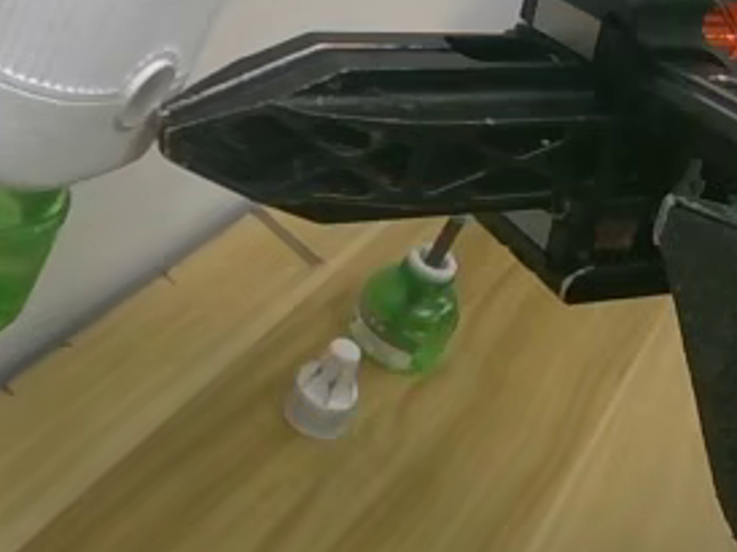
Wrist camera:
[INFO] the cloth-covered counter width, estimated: not visible
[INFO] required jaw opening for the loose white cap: 0.025 m
